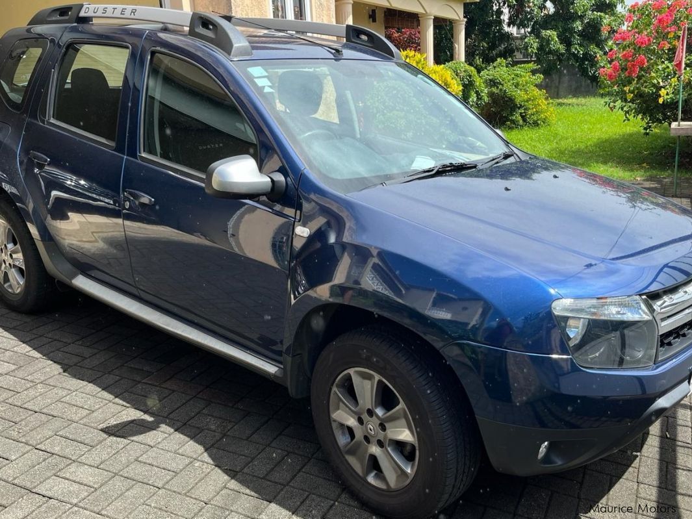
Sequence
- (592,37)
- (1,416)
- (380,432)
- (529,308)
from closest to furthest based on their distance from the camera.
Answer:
(529,308), (380,432), (1,416), (592,37)

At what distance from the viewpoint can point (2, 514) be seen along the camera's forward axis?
2848 mm

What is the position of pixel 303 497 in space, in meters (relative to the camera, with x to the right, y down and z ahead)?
(-0.18, 1.02, 2.98)

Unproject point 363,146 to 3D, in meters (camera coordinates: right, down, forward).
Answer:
(0.08, -0.54, 3.29)

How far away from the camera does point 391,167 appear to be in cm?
321

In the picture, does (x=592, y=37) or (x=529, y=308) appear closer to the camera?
(x=529, y=308)

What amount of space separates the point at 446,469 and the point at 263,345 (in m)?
1.07

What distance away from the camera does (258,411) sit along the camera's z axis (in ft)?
12.1

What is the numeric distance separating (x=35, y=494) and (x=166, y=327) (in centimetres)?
97

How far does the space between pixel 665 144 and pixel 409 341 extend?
1050cm

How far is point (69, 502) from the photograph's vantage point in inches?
115

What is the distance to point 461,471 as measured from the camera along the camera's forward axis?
2.55 meters

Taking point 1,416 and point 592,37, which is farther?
point 592,37

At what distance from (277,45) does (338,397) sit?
1.87 meters

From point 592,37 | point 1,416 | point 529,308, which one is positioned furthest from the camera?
point 592,37

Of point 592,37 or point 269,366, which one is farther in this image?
point 592,37

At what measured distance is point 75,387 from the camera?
3.89 m

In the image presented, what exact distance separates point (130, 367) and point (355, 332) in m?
1.97

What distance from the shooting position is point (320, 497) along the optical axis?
2981mm

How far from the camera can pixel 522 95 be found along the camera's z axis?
15.4 m

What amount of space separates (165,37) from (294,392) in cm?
191

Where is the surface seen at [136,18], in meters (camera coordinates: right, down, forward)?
(-1.14, -1.31, 3.78)

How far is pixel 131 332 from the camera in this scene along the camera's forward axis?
4.63 metres
